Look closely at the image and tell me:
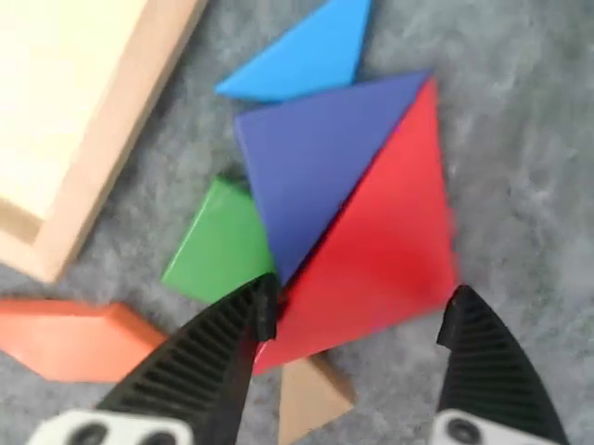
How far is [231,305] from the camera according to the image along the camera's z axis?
107mm

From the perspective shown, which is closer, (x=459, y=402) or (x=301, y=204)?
(x=459, y=402)

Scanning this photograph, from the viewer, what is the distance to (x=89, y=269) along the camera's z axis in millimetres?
127

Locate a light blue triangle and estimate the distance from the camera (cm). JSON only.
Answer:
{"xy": [306, 56], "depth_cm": 10.3}

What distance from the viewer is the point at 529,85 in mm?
114

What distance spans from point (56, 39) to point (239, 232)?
0.216 ft

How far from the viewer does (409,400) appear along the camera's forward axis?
0.150 m

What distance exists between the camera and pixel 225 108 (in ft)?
0.372

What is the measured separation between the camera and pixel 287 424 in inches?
5.55

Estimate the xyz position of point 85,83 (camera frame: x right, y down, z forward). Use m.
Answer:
(-0.052, -0.034, 0.107)

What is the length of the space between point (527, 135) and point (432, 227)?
3.8 cm

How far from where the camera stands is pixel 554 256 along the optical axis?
0.132 m

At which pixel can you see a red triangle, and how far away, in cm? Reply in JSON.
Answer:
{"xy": [380, 249], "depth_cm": 11.8}

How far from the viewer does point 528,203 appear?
0.413ft

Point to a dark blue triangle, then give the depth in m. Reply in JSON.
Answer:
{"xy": [316, 176], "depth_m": 0.110}

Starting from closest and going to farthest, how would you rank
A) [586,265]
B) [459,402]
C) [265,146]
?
[459,402], [265,146], [586,265]

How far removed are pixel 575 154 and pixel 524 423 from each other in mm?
82

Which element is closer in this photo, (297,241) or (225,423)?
(225,423)

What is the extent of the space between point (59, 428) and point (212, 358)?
0.030 m

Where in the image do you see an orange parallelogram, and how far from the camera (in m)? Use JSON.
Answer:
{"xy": [65, 338], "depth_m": 0.129}

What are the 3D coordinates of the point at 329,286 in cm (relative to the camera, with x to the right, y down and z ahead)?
(1.1, 2.0, 12.0)

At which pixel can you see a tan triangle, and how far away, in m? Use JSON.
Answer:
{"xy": [306, 398], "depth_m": 0.137}
